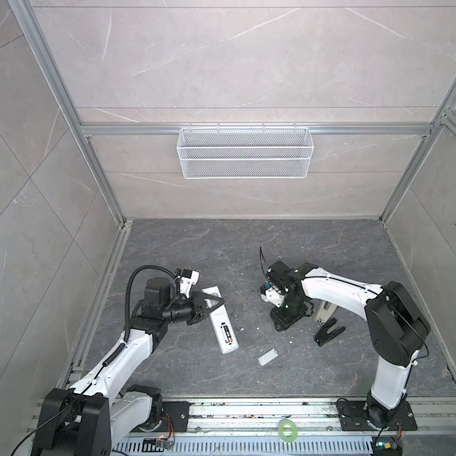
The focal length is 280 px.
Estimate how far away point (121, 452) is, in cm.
70.3
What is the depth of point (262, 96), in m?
0.86
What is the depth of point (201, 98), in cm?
87.0
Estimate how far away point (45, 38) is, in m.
0.75
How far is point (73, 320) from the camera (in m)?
0.94
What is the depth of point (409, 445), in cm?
71.1
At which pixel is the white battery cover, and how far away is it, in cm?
(266, 357), 85.2 cm
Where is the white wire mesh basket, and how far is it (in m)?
(228, 157), 0.952 m
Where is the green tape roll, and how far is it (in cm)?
(287, 421), 74.8 cm
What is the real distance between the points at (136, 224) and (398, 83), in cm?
109.1
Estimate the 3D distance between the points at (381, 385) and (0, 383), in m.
0.88
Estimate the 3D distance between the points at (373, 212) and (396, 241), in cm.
16.1
